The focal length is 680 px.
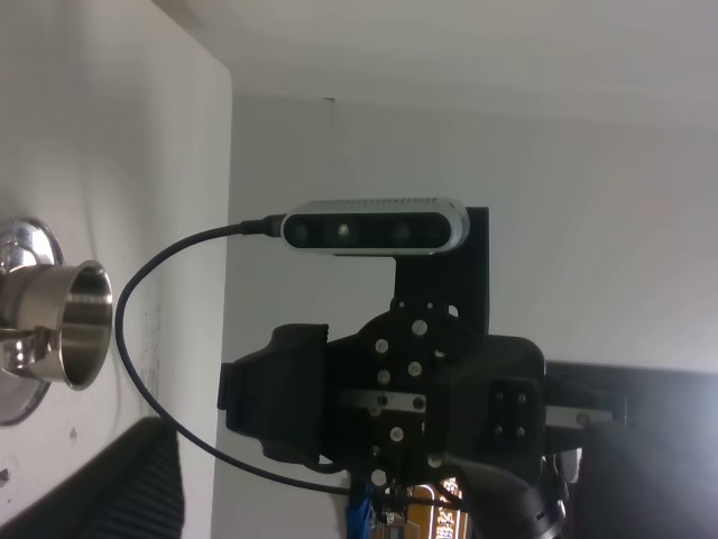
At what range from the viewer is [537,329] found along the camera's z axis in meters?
0.797

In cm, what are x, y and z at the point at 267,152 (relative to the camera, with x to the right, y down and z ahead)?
(-10.6, -12.9, 73.9)

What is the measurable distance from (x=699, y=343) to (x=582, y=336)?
0.141 m

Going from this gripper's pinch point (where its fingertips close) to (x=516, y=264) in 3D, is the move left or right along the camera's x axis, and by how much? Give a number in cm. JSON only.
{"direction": "right", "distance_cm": 17.1}

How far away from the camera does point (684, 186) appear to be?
78.1 centimetres

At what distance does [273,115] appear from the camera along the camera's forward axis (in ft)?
2.413

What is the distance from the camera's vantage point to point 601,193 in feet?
2.545

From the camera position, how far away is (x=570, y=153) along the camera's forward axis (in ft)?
2.518

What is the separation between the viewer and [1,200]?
0.911 feet

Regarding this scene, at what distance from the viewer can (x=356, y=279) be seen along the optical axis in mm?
757

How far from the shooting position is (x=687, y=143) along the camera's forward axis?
2.534ft

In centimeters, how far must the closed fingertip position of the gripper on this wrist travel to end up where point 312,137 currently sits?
65.1

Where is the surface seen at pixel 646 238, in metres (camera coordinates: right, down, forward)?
(0.323, -0.037, 0.786)

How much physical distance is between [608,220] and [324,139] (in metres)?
0.335

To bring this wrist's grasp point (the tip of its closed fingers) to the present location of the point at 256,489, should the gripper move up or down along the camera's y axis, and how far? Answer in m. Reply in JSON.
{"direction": "down", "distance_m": 0.231}

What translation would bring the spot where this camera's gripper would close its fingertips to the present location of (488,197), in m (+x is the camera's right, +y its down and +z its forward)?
(0.137, -0.114, 0.650)

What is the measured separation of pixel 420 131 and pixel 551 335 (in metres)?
0.281

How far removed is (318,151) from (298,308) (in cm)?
17.5

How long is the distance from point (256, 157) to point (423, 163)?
0.185 m

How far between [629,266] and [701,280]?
0.089 m

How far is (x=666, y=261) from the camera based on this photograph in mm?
792

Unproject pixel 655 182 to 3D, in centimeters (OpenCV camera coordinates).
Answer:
(32.9, -10.0, 77.7)
